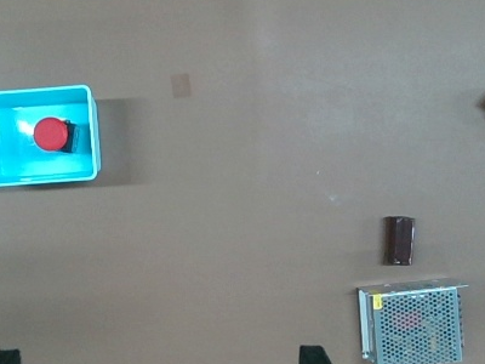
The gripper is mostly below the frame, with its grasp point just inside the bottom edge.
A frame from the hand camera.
Question: From the wrist cam's point of view, where is the red cap relative to the gripper's aim, horizontally and vertically? Answer in centimeters. No need to be exact. Reply in plain English.
Answer: I'd say 15 cm left and 8 cm up.

Question: if the hand moves 20 cm straight ahead, does it still fall short of the red cap
Answer: yes

